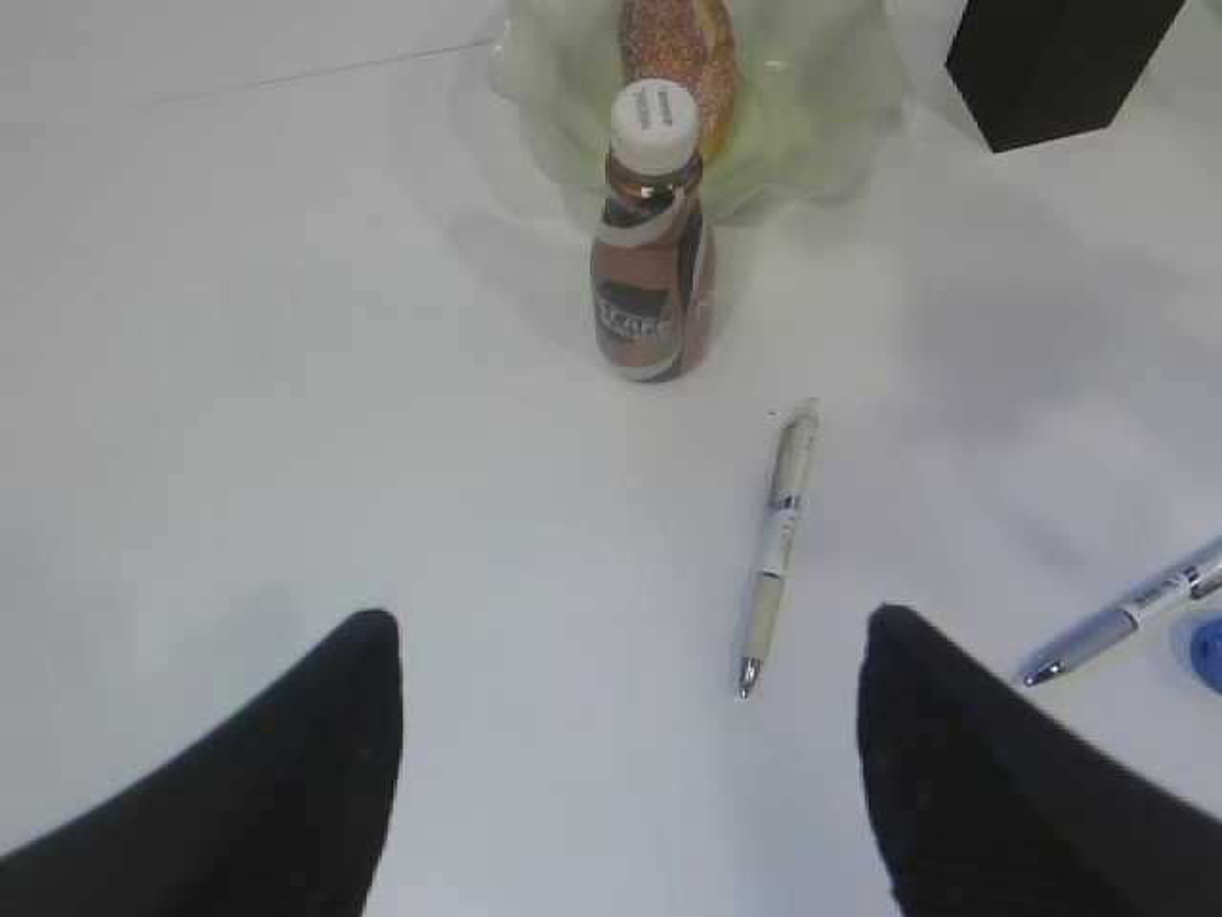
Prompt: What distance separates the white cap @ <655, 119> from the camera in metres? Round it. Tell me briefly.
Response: That's 0.33 m.

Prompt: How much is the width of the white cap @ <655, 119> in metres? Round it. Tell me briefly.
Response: I'd say 0.03 m.

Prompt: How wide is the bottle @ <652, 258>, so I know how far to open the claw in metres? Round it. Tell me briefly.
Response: Roughly 0.05 m.

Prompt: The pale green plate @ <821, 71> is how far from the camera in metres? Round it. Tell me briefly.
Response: Estimated at 0.53 m.

